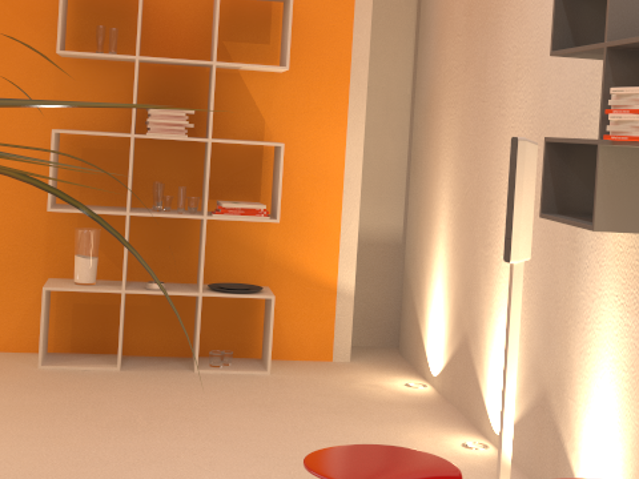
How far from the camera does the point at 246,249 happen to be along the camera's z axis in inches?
259

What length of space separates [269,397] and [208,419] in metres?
0.55

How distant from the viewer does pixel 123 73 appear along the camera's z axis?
6.39 meters

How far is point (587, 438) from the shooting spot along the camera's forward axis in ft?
13.2

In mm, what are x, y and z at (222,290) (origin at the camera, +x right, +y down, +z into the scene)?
(-501, 264, 6216)

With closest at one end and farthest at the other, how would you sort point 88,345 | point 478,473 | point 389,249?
point 478,473
point 88,345
point 389,249

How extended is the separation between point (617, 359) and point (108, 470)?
1900mm

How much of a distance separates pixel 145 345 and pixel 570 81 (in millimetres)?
3149

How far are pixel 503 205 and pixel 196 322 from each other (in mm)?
1987

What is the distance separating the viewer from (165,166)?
6477mm

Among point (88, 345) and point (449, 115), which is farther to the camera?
point (88, 345)

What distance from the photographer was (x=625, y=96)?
3142mm

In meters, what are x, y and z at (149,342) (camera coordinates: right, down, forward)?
(-0.93, 0.56, 6.56)

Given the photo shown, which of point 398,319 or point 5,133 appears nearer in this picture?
point 5,133

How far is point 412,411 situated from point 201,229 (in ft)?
5.03

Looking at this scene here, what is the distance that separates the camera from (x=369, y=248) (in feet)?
23.6

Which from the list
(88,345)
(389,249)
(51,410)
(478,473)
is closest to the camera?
(478,473)

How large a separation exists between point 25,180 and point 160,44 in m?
5.29

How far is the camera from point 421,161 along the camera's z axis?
6694 mm

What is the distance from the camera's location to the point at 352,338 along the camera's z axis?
7227 millimetres

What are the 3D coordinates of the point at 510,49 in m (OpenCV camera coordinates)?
(0.83, -0.83, 5.07)

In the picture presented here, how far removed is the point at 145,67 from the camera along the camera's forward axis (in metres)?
6.41

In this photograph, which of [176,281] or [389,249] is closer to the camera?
[176,281]
